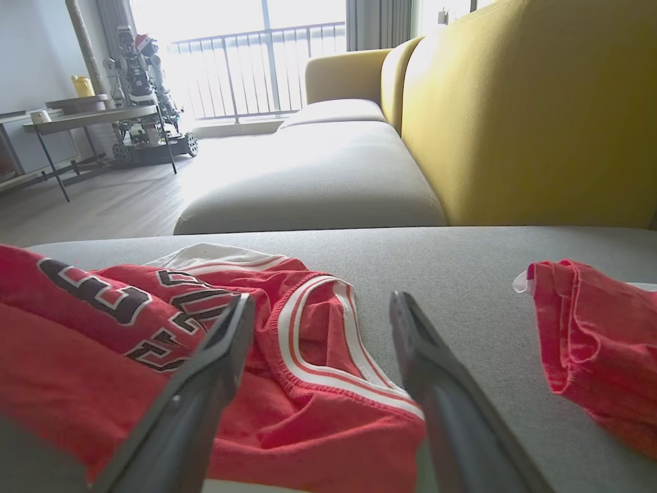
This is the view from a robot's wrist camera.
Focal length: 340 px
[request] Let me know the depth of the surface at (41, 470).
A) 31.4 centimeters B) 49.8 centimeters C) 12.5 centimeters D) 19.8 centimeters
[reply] D) 19.8 centimeters
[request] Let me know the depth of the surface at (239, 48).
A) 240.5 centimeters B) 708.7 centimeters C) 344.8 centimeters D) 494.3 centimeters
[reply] C) 344.8 centimeters
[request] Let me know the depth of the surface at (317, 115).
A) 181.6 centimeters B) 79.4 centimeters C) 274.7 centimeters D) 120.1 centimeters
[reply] A) 181.6 centimeters
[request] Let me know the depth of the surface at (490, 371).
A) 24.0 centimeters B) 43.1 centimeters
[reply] A) 24.0 centimeters
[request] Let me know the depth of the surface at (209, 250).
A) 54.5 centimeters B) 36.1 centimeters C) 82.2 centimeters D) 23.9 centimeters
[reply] B) 36.1 centimeters
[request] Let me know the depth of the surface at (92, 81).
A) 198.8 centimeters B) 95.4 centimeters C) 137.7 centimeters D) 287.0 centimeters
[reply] D) 287.0 centimeters
